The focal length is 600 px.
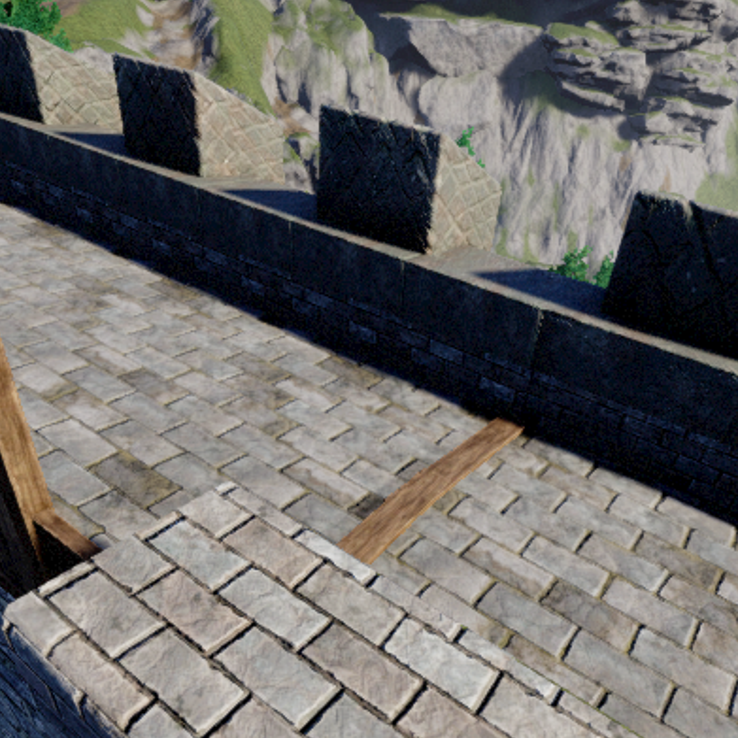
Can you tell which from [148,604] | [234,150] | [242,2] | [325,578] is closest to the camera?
[148,604]

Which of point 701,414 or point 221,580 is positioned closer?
point 221,580

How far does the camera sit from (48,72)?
8693 millimetres

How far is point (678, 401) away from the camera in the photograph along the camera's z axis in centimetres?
428

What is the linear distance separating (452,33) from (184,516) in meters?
86.4

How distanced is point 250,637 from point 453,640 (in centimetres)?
68

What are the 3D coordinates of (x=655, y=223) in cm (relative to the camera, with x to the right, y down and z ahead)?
(207, -102, 435)

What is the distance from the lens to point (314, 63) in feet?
244

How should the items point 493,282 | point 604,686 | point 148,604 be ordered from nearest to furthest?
point 148,604, point 604,686, point 493,282

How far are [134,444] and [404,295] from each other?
101 inches

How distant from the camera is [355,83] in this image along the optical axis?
7446 cm

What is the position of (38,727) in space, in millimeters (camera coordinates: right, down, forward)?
(-2866, 3138, 5162)

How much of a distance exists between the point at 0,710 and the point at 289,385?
14.7 ft

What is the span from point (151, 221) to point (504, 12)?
286 feet

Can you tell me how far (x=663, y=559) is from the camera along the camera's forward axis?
3788 mm

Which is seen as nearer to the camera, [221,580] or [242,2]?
[221,580]

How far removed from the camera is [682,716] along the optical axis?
2.72 m

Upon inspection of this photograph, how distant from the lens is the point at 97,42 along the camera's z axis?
56.3 meters

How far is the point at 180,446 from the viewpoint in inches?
181

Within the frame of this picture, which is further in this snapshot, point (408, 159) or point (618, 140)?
point (618, 140)

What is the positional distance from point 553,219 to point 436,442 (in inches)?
3182

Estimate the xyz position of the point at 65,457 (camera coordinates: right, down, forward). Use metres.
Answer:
(-2.07, 0.65, 4.35)

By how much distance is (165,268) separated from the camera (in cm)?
769
